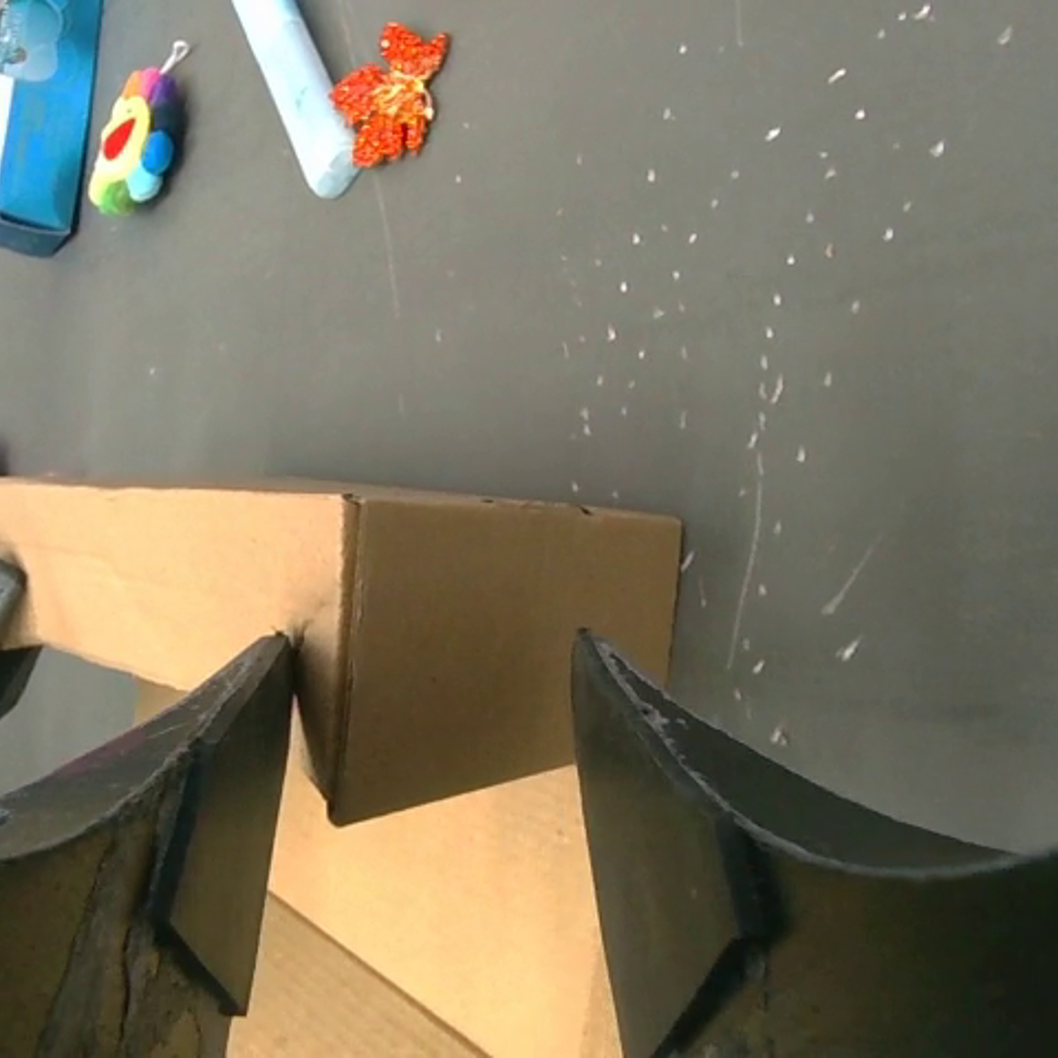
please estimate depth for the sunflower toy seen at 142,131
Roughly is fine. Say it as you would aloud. Forty centimetres
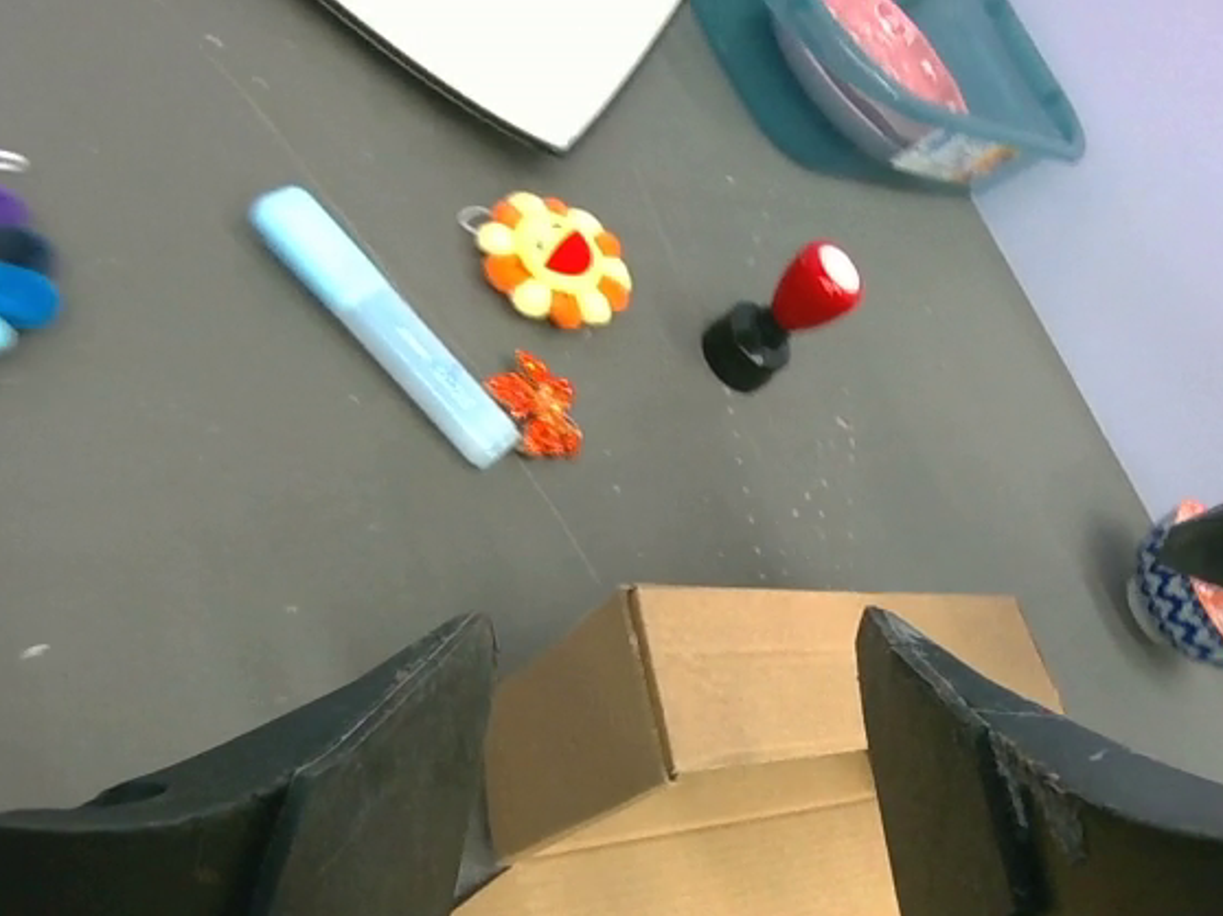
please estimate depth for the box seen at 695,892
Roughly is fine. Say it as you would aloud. Twenty-nine centimetres
